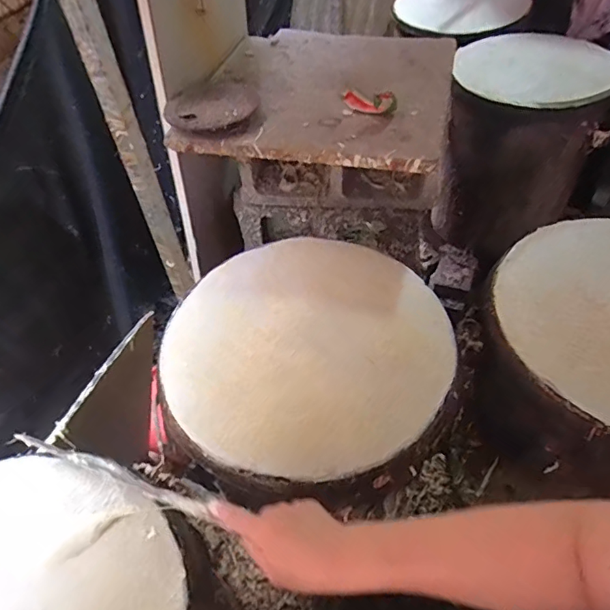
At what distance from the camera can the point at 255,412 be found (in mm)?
584

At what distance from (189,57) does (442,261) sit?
909mm

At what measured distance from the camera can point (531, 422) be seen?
64.9cm

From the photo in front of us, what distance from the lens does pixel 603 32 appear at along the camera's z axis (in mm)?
1455

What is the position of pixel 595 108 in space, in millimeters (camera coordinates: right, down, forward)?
(644, -436, 1103)

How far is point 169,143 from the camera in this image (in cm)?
78.7

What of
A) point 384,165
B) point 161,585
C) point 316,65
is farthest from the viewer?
point 316,65

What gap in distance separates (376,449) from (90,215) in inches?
46.98

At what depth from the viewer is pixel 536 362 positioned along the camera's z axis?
60.9 centimetres

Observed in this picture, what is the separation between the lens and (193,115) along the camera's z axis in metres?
0.80

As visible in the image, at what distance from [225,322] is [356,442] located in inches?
9.45

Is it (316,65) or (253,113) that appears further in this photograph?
(316,65)

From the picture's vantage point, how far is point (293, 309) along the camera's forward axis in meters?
0.67

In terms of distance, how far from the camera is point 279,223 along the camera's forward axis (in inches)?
45.08

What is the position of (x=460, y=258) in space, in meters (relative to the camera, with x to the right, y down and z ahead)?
(0.450, -0.135, 1.442)

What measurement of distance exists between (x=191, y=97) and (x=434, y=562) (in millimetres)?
762

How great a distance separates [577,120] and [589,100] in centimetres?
4.4

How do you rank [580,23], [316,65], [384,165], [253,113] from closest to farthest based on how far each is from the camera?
[384,165] → [253,113] → [316,65] → [580,23]

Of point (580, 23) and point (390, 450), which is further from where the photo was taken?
point (580, 23)

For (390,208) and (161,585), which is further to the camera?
(390,208)

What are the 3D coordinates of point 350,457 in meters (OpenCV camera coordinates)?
(0.051, 0.168, 0.548)

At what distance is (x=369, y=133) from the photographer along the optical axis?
750mm

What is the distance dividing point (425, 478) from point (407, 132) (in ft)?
2.23
